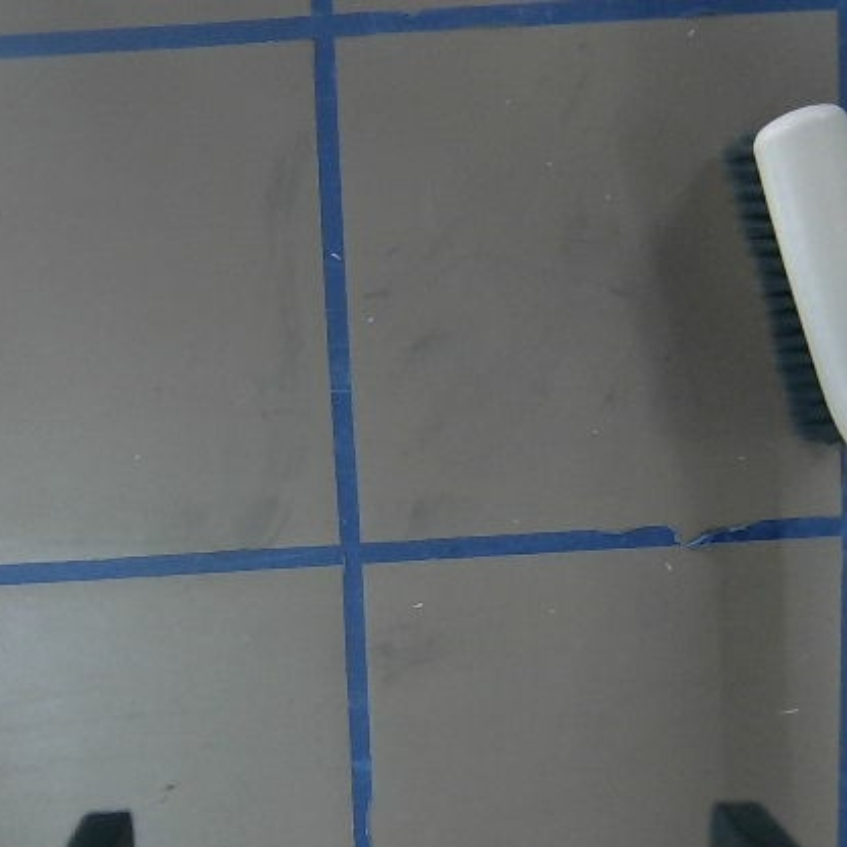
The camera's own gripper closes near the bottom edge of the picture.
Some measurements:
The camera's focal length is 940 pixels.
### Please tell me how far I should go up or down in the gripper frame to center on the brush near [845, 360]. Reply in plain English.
The TCP, moving up or down in gripper coordinates to center on the brush near [845, 360], needs to go 89 millimetres up.

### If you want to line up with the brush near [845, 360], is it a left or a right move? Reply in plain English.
With the gripper as reference, the brush near [845, 360] sits to the right.

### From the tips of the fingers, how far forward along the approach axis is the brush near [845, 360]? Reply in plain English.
The approach depth from the fingertips to the brush near [845, 360] is about 236 millimetres.

